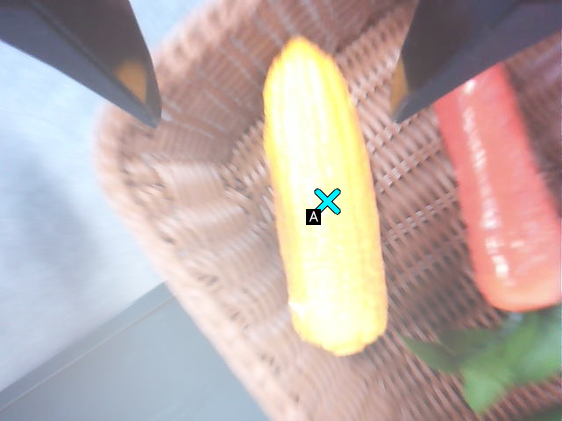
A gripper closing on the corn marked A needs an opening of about four centimetres.
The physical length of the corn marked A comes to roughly fourteen centimetres.
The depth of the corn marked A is sixteen centimetres.
